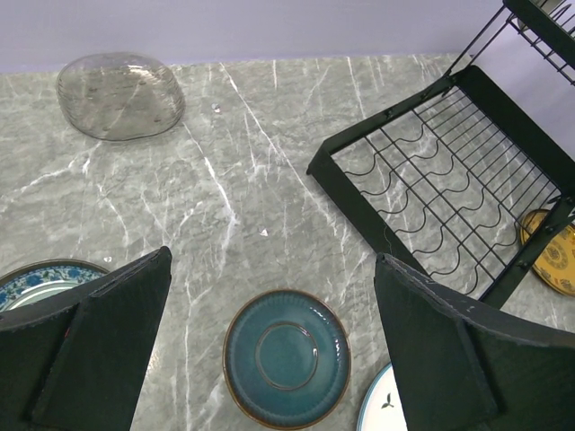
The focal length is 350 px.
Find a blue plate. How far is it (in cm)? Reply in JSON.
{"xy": [286, 347], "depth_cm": 38.1}
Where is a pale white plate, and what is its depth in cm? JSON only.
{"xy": [382, 412], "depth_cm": 37.6}
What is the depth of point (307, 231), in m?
0.458
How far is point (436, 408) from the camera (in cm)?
8.8
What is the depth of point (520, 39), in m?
0.702
